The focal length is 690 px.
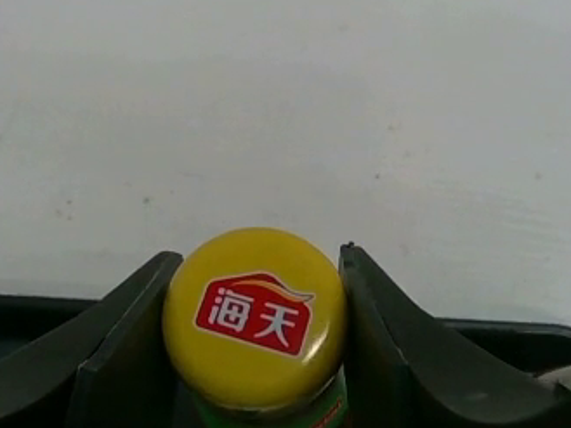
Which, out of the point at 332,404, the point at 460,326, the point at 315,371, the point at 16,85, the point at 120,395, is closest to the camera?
the point at 120,395

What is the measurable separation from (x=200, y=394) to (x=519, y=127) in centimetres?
27.5

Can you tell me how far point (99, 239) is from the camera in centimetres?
33.5

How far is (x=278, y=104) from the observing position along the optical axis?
14.23 inches

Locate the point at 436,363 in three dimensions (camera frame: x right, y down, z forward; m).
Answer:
(0.018, 0.018, 0.084)

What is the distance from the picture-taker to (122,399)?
0.092 m

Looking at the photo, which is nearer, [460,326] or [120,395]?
[120,395]

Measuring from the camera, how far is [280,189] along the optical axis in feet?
1.119

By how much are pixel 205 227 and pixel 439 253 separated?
4.45 inches

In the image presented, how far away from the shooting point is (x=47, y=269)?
0.331 metres

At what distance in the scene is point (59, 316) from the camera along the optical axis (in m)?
0.300

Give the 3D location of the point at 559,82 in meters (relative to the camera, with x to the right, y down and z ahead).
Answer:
(0.145, -0.070, 0.358)

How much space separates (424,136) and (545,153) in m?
0.061

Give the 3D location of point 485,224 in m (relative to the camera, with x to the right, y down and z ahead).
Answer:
(0.095, 0.005, 0.327)

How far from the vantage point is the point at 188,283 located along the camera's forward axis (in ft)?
0.409

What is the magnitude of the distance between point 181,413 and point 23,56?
0.223m

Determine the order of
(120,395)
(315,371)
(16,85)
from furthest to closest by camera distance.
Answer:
(16,85) > (315,371) > (120,395)

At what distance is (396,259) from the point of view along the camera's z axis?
1.060ft

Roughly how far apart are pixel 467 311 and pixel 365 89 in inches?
5.05

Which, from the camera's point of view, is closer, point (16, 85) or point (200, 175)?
point (200, 175)

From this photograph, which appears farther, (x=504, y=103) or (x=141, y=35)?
(x=141, y=35)

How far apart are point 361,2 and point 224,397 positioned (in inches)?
12.38

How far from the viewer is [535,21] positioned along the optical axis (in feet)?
1.230
